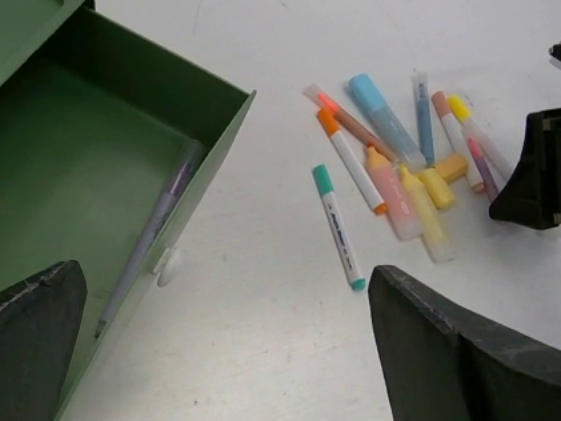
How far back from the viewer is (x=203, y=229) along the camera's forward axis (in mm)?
446

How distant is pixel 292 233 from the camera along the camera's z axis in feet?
1.537

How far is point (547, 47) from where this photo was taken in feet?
2.246

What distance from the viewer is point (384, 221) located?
1.637ft

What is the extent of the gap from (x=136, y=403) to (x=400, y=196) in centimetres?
29.5

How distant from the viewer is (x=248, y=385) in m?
0.398

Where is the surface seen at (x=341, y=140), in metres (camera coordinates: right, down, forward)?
(0.059, -0.068, 0.518)

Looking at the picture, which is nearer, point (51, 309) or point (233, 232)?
point (51, 309)

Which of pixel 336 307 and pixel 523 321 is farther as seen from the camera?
pixel 523 321

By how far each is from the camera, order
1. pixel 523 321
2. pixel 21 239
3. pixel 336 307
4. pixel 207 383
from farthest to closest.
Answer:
pixel 523 321
pixel 336 307
pixel 207 383
pixel 21 239

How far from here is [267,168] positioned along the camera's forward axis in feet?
1.614

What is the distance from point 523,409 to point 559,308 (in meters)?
0.500

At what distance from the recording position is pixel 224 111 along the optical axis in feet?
0.912

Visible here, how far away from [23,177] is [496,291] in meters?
0.417

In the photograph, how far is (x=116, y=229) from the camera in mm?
273

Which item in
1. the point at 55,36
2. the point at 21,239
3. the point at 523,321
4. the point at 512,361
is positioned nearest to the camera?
the point at 512,361

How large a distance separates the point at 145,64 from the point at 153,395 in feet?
0.781

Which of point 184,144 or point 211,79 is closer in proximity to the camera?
point 211,79

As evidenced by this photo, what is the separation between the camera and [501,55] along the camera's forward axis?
0.656 metres

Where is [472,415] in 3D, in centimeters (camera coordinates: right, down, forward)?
(3.0, 3.2, 8.4)

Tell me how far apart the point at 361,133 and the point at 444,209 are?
0.109 metres

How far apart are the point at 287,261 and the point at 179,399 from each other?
0.475 ft

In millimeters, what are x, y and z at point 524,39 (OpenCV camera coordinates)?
(307, -216, 682)
